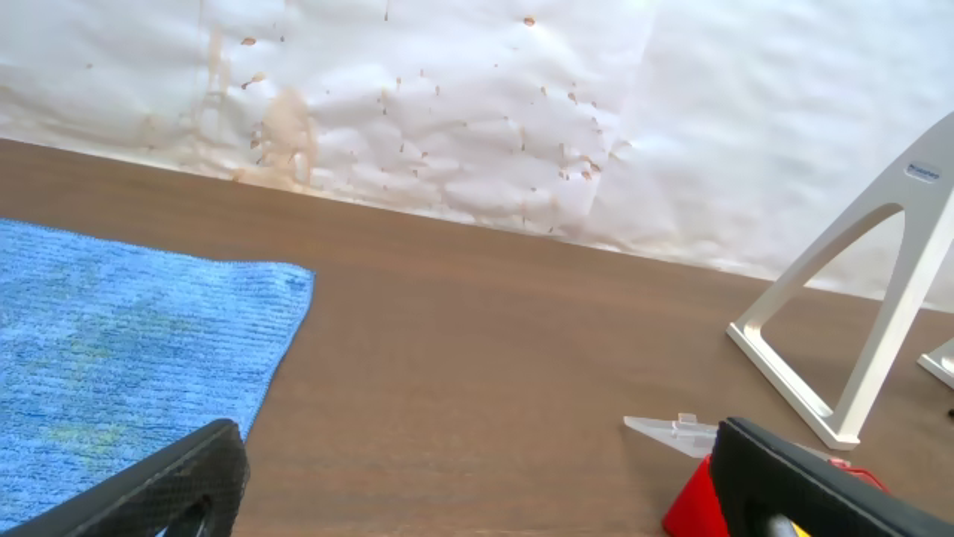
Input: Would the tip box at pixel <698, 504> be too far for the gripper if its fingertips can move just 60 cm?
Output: no
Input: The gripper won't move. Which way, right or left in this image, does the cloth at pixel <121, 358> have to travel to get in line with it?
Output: right
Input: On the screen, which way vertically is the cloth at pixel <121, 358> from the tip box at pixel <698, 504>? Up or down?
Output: up
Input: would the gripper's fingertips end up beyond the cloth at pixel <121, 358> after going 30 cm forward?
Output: yes
